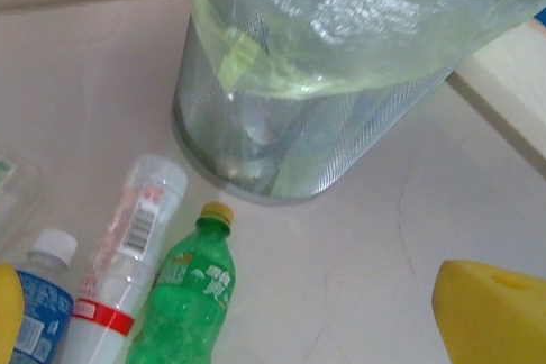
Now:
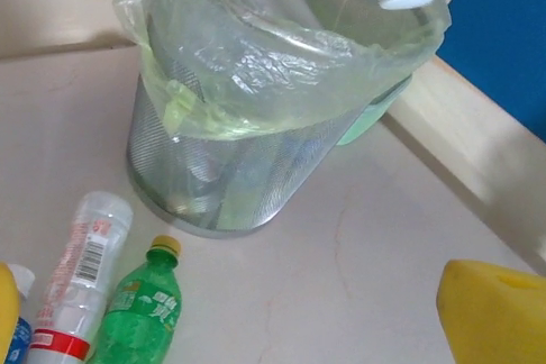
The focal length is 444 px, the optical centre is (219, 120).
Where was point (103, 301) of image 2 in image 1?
[151, 274]
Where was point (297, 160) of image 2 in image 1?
[371, 123]
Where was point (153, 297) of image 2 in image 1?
[206, 271]
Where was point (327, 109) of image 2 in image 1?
[421, 65]
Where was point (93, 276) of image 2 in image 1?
[141, 247]
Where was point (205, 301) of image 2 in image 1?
[258, 273]
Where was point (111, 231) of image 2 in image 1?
[164, 199]
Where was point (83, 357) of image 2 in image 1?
[127, 333]
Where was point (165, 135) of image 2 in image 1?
[220, 91]
